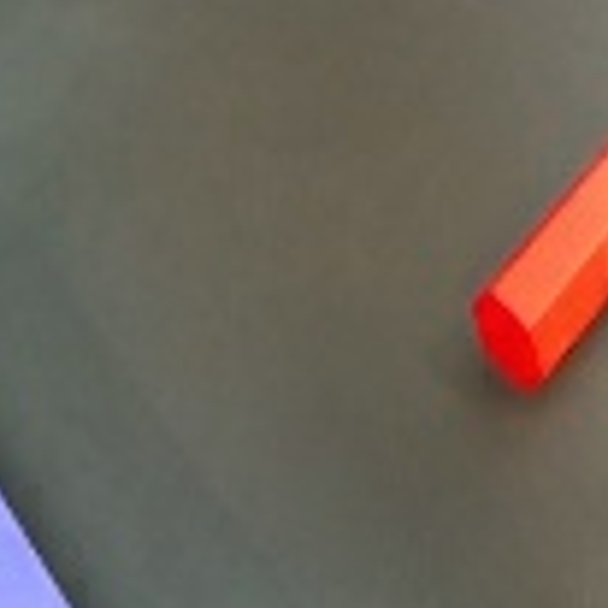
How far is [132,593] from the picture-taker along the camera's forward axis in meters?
0.21

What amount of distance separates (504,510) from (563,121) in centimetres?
9.2

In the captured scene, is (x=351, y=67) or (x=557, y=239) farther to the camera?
(x=351, y=67)

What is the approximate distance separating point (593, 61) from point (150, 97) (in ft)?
0.43

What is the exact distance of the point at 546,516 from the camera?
0.20 m

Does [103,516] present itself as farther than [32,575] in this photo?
Yes

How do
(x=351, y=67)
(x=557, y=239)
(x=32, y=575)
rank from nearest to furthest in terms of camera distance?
(x=32, y=575) → (x=557, y=239) → (x=351, y=67)

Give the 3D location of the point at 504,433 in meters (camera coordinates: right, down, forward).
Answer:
(0.047, 0.023, 0.213)

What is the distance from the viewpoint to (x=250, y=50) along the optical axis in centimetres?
28.0

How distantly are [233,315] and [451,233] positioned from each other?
59 millimetres

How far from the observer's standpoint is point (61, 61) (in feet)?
0.94

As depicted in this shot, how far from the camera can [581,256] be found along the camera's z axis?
20.8 cm

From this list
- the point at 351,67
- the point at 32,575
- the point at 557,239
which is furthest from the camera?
the point at 351,67

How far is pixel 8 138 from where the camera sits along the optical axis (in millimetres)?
274

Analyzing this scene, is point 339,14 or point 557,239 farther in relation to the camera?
point 339,14

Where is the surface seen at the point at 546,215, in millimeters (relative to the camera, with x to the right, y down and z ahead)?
(64, -18, 239)

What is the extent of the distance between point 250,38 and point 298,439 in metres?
0.11

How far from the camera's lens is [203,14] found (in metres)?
0.29

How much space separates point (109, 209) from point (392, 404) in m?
0.09

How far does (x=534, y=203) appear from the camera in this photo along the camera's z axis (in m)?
0.24

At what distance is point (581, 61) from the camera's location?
263 millimetres

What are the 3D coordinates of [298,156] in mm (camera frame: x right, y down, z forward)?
(-1, -31, 259)

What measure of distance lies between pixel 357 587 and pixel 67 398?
8.0cm
